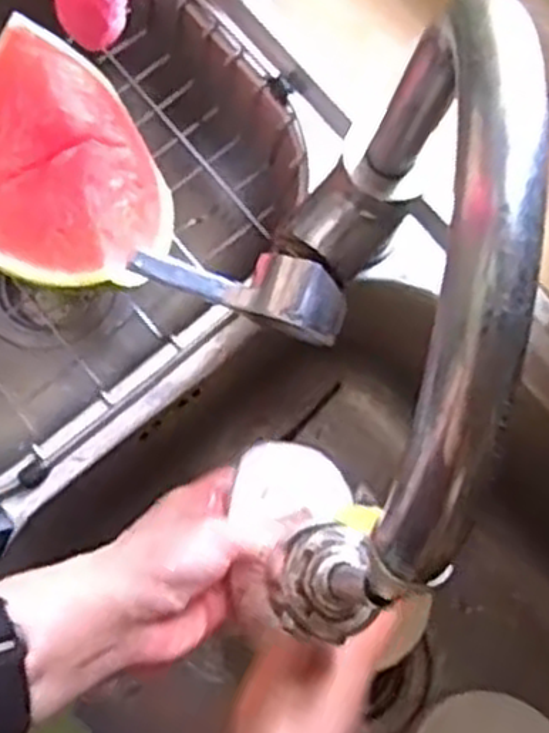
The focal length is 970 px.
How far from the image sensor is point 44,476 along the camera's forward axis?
0.537 metres

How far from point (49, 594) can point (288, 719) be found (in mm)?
117

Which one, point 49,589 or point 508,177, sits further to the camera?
point 49,589

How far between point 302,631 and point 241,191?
1.058 feet

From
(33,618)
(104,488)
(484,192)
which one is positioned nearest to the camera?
(484,192)

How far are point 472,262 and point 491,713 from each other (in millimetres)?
501

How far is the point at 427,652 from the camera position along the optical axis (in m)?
0.744

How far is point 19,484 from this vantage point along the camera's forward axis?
1.749ft

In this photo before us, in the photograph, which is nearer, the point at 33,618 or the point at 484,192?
the point at 484,192

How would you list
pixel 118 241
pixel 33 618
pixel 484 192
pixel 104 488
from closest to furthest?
pixel 484 192 → pixel 33 618 → pixel 118 241 → pixel 104 488

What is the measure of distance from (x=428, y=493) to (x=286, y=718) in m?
0.211

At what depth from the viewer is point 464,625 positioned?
74.6 cm

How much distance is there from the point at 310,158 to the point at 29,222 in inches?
6.77

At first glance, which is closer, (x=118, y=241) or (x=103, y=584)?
(x=103, y=584)

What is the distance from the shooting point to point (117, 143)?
1.894 feet

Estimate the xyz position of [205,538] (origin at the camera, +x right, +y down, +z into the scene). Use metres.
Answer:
(-0.034, 0.082, 0.479)

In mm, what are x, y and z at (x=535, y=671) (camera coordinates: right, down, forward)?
(182, 212, 725)

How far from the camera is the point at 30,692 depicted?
42.1 cm

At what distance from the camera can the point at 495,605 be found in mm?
742

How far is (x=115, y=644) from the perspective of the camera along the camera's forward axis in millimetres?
452

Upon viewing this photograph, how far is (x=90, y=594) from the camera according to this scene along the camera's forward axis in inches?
17.51

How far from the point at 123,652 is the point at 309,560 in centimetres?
10.4

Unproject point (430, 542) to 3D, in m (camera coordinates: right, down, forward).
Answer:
(0.043, 0.048, 0.280)
